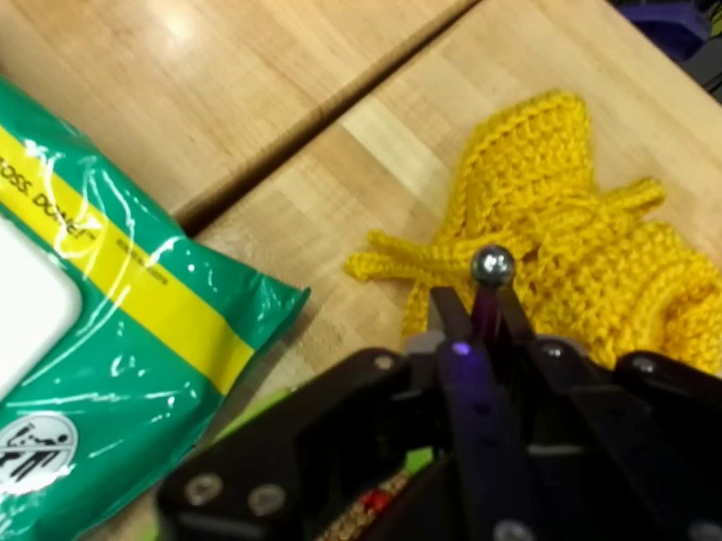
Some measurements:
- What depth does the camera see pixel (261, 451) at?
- 9.3 cm
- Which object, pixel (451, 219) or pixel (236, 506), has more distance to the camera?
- pixel (451, 219)
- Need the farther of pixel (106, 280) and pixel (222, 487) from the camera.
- pixel (106, 280)
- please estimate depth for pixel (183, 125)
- 29.0 cm
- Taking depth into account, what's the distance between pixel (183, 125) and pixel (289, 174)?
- 6.0 cm
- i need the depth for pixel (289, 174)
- 29.3 cm
